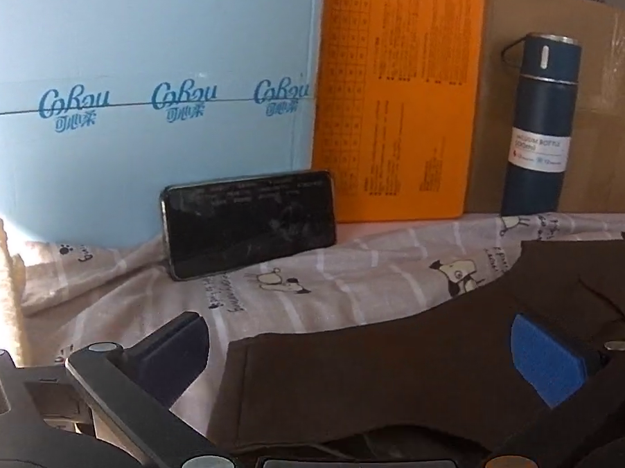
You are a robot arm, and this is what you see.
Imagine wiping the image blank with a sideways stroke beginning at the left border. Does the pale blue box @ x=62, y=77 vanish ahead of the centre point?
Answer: yes
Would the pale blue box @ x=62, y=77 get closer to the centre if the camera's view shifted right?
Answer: no
